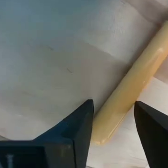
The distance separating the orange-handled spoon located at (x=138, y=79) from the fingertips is 2.7 centimeters.
